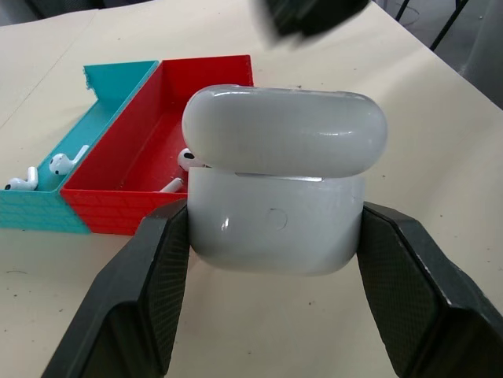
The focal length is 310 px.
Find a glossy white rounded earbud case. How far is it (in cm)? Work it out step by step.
Location: (277, 206)
Endpoints: (276, 272), (286, 90)
Size in the image = √((286 − 276)² + (272 − 90)²) = 182 px
True size ≈ 4.9 cm
Distance = focal length × true size ÷ size in the image = 310 × 4.9 ÷ 182 = 8.3 cm
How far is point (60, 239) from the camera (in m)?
0.22
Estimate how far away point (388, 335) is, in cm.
7.3
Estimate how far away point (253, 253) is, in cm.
8.5
